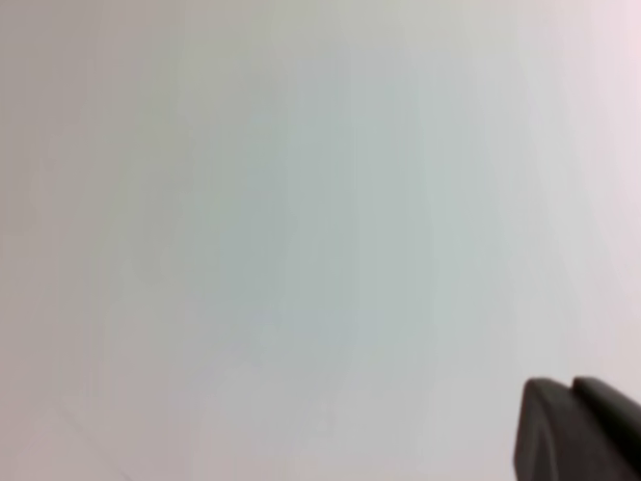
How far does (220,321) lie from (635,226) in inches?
12.65

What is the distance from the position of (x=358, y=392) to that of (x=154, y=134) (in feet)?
0.799

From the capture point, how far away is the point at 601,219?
0.487 meters

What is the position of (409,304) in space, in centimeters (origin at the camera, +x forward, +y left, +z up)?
(47.6, -6.7, -4.9)

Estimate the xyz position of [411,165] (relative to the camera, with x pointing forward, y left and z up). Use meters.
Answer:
(0.476, -0.068, 0.056)

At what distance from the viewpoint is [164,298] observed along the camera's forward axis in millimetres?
463

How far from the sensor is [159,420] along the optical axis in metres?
0.462

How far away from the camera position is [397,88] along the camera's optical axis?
1.564 ft

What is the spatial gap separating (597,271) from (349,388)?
0.208 m

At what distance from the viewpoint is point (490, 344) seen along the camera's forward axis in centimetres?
48.1

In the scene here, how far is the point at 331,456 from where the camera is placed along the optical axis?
1.544ft

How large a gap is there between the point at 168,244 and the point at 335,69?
0.586 ft

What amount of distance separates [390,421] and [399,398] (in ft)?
0.061

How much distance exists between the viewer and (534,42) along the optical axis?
0.485 metres

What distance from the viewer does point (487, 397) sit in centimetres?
48.0

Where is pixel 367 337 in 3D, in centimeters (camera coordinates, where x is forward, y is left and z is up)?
(47.4, -3.5, -7.3)

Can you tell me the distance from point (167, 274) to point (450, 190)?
0.720 feet

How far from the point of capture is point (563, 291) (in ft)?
1.592
